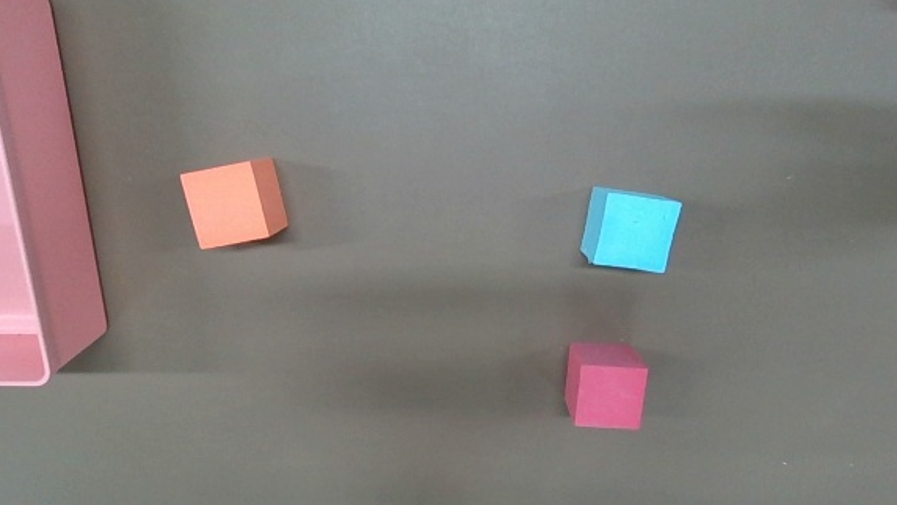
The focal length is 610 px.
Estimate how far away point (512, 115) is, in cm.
52.1
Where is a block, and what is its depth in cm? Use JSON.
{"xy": [232, 199], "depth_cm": 48.7}
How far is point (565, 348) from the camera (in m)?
0.58
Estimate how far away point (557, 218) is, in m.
0.55
